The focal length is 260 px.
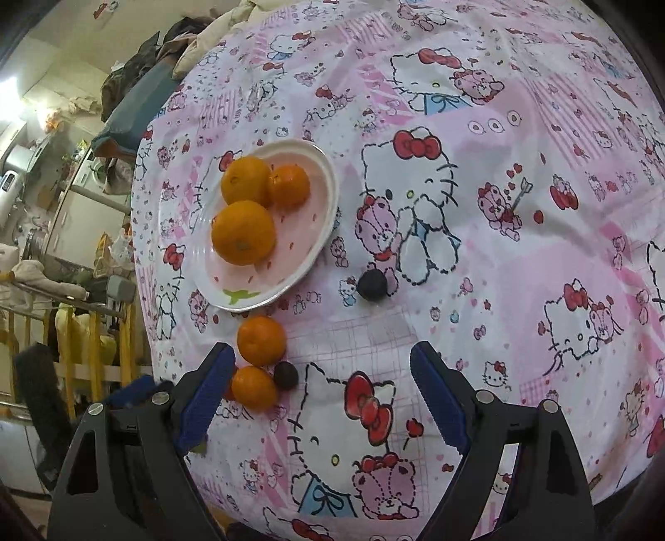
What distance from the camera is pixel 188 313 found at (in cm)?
28.5

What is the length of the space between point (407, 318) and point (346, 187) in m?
0.128

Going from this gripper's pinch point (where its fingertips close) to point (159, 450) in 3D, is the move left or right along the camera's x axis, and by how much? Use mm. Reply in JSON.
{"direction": "left", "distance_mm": 44}

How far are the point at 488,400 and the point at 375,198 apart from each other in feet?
0.574

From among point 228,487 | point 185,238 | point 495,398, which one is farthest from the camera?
point 185,238

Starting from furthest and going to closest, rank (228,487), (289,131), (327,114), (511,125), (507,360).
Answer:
1. (289,131)
2. (327,114)
3. (228,487)
4. (511,125)
5. (507,360)

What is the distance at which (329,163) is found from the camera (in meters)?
0.222

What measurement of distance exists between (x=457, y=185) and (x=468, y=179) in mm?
13

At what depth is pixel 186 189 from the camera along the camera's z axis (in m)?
0.360

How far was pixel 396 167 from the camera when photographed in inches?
7.74

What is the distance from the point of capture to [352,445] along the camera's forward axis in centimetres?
15.7

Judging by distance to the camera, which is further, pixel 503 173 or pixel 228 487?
pixel 228 487

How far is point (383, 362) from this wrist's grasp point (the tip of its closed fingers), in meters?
0.067

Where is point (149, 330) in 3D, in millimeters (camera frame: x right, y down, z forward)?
(-326, 100, 397)

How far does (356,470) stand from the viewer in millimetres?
143

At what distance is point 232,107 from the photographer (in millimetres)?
384

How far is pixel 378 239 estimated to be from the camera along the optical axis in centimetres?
19.9

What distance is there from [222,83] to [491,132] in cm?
53.5

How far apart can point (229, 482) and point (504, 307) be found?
296 mm

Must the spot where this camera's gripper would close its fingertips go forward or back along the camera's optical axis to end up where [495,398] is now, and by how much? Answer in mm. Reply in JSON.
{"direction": "back", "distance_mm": 64}

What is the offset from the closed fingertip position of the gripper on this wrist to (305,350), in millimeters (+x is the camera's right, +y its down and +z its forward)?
(-15, 25, 81)

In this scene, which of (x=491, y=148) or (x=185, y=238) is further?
(x=185, y=238)

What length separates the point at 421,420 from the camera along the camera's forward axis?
0.138m

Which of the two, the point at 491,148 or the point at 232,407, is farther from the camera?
the point at 232,407

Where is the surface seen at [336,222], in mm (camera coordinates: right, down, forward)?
(12, -49, 225)

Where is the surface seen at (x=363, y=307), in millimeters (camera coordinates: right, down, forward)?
(31, 23, 193)

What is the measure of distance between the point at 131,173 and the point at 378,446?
92.5cm
